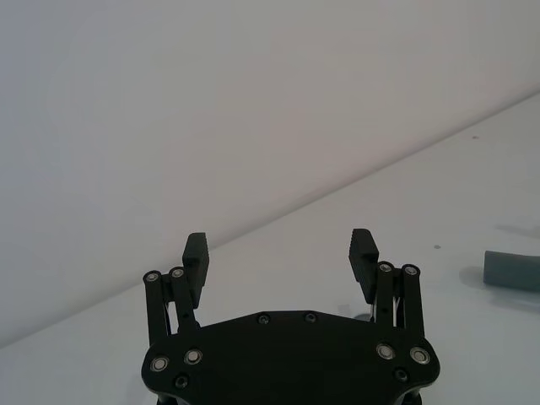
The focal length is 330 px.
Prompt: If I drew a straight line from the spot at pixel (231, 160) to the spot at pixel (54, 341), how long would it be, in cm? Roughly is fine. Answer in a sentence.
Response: The spot at pixel (54, 341) lies at a distance from the spot at pixel (231, 160) of about 24 cm.

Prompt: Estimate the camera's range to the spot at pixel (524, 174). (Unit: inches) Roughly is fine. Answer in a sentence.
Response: Looking through the camera, the spot at pixel (524, 174) is about 17 in away.

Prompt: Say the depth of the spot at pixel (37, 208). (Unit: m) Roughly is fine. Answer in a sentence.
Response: From where the picture was taken, the spot at pixel (37, 208) is about 0.28 m away.

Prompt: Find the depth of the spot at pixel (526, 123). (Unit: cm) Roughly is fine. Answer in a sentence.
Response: The camera sees the spot at pixel (526, 123) at a depth of 58 cm.

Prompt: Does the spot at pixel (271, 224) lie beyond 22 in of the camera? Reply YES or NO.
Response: NO.

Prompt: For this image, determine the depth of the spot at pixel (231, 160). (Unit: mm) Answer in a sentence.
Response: The spot at pixel (231, 160) lies at roughly 370 mm from the camera.

